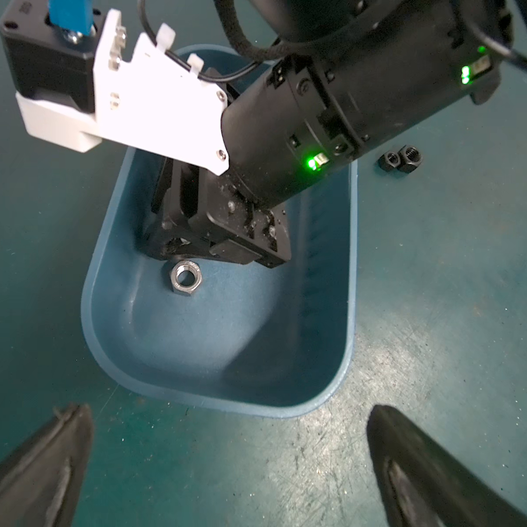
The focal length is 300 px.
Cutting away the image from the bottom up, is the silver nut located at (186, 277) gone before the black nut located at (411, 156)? yes
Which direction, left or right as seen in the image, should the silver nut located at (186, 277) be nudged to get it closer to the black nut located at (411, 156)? right
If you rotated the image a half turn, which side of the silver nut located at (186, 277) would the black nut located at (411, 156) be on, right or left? left
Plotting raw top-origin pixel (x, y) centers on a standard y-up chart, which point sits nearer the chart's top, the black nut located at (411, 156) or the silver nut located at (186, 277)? the silver nut
